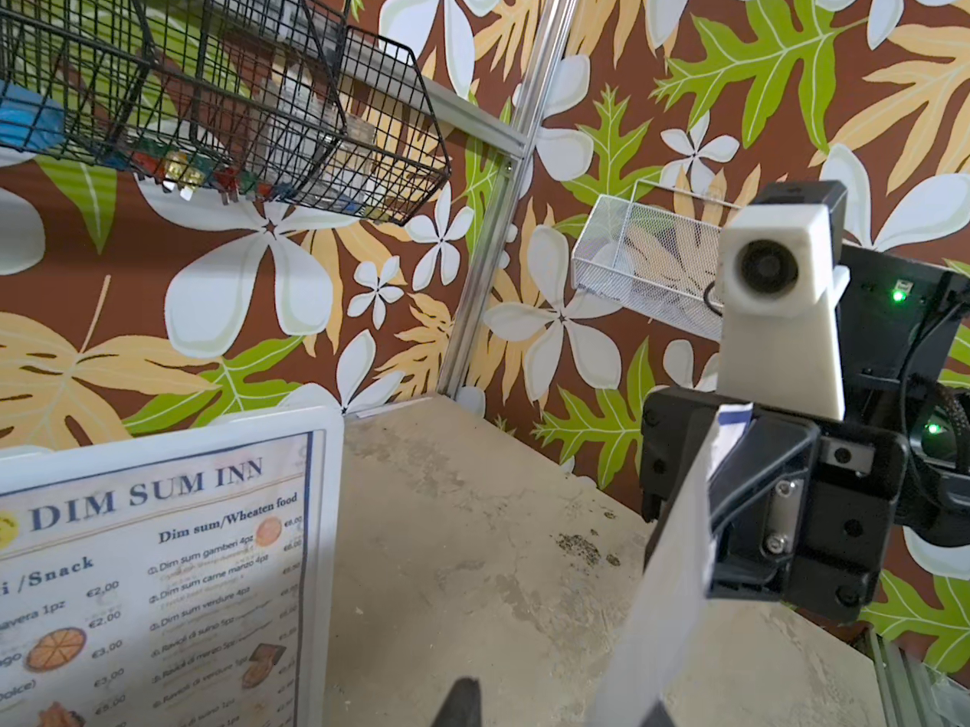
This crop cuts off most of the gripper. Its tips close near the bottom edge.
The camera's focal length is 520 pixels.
| fingertip plane to the menu at (77, 623) | 71 mm |
| the menu at (77, 623) lateral offset from jaws | 173 mm to the left |
